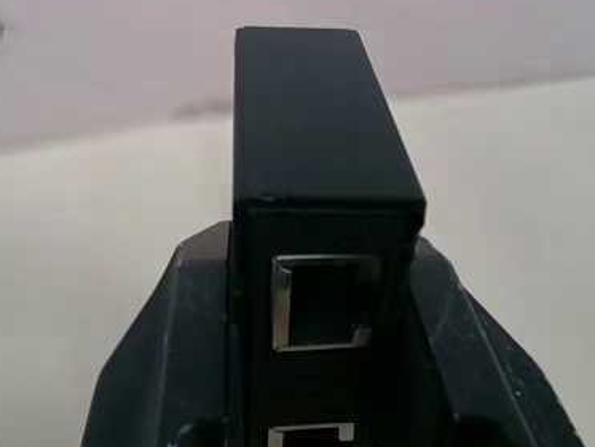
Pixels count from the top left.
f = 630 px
So which is further, the point at x=150, y=331 or the point at x=575, y=79?
the point at x=575, y=79
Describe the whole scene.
A black, box-shaped object with metal-rimmed rectangular openings on its near face sits between two dark gripper fingers. Behind it is a plain, pale surface, with a blurry pinkish-grey area beyond.
what depth is the point at x=353, y=133 at
~0.071 m
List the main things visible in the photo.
Black box-shaped object, dark gripper fingers, pale surface
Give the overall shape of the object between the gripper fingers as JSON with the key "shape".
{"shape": "rectangular box"}
I want to know how far the small matte black plastic box seen at x=318, y=185 is from the camera.
~0.064 m
